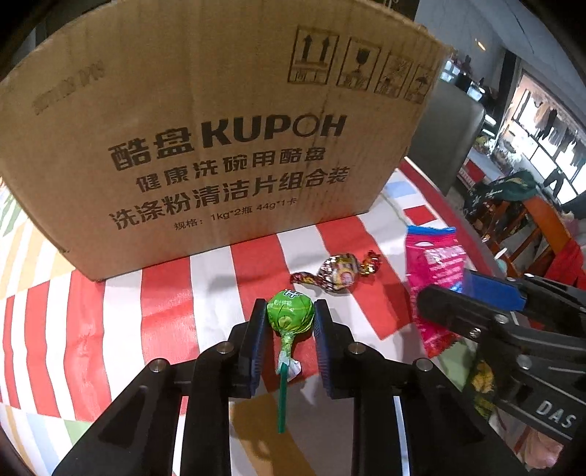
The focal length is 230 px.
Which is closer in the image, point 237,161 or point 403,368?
point 403,368

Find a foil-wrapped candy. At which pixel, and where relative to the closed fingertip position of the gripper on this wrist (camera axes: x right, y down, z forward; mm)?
[339, 273], offset (30, -20, 4)

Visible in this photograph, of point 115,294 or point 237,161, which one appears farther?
point 115,294

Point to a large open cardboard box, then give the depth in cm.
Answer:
(205, 128), 7.2 cm

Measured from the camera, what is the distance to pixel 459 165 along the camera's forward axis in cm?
42.5

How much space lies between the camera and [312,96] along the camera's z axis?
0.246 feet

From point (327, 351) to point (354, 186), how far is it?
10.7 cm

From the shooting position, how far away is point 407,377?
64mm

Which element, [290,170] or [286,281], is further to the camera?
[286,281]

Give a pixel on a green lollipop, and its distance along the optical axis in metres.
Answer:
(290, 315), 0.104 metres

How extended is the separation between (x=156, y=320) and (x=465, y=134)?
0.675m

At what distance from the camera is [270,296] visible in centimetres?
13.6

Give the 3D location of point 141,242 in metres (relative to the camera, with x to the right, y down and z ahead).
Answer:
(-0.085, -0.004, 0.110)

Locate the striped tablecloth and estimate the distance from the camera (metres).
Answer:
(165, 311), 0.120 metres

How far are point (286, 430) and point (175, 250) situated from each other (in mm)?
126

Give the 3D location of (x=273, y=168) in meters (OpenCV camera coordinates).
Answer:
(-0.008, -0.039, 0.105)

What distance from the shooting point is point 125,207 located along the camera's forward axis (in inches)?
3.31

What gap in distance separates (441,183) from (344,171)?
0.533 m

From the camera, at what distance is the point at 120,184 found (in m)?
0.073

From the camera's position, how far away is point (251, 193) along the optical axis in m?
0.114

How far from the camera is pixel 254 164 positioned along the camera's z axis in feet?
0.320
